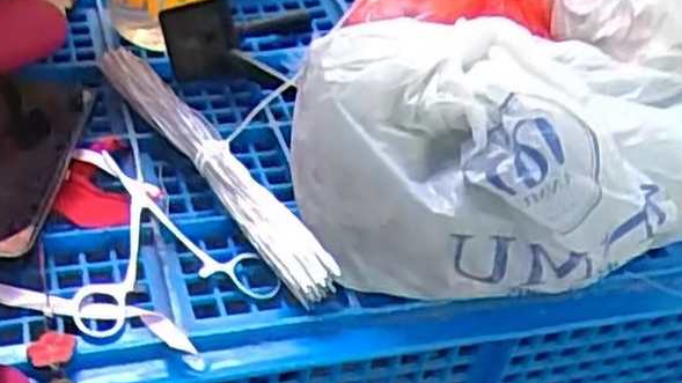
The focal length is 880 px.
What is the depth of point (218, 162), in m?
0.525
